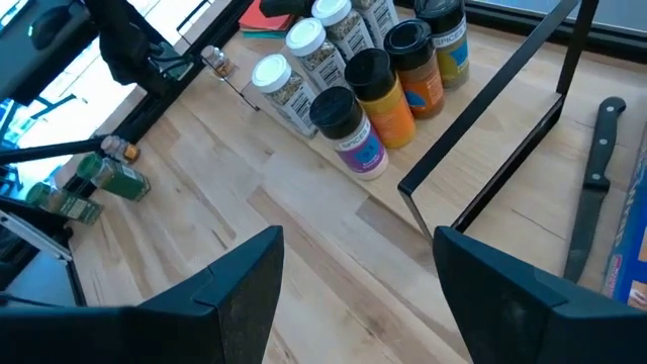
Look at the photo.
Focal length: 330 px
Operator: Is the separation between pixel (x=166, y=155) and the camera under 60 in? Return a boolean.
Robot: true
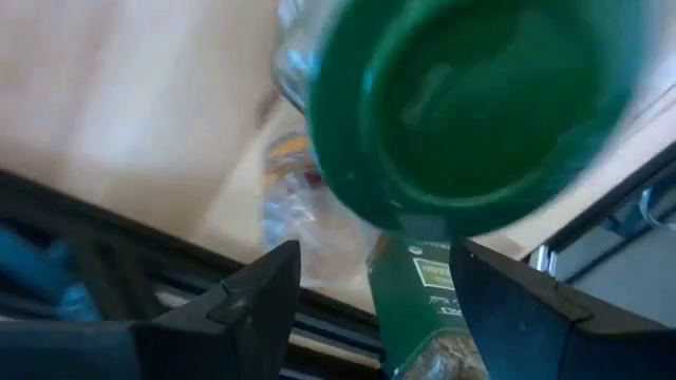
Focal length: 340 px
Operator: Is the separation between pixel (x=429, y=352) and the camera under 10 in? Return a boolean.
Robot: true
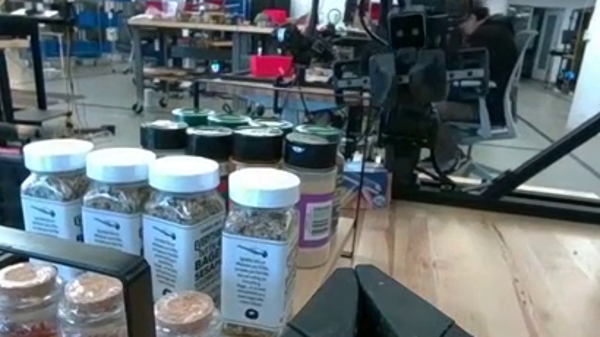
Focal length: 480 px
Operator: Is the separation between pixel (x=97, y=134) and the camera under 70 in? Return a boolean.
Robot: false
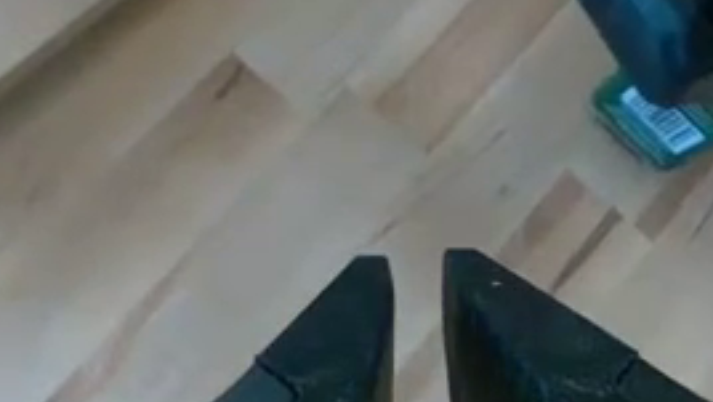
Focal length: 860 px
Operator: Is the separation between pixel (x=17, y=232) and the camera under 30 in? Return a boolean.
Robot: true
